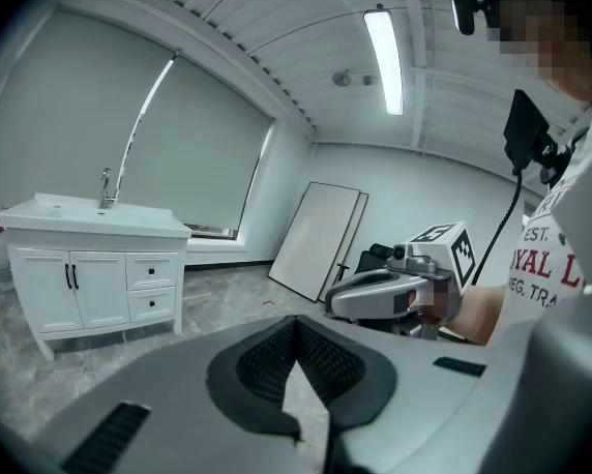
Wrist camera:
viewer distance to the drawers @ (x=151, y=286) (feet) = 2
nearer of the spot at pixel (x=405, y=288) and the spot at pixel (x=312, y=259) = spot at pixel (x=405, y=288)
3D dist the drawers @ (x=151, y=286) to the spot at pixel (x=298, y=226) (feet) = 7
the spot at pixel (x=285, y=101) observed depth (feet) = 7
